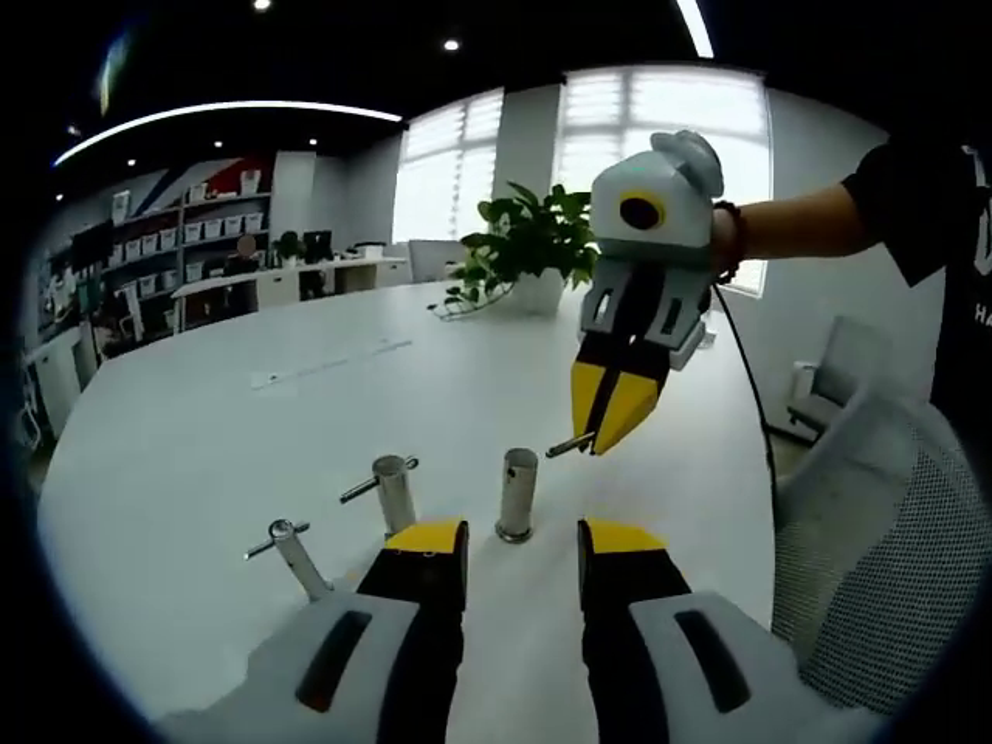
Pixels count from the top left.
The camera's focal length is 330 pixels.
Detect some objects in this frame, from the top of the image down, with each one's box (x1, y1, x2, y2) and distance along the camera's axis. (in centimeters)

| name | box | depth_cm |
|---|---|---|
| white window blind | [392, 90, 504, 242] | 323.0 |
| green potted plant | [445, 181, 598, 315] | 76.4 |
| black bracelet | [713, 200, 747, 285] | 20.8 |
| black computer monitor | [304, 231, 333, 264] | 297.2 |
| green potted plant | [273, 231, 304, 267] | 248.8 |

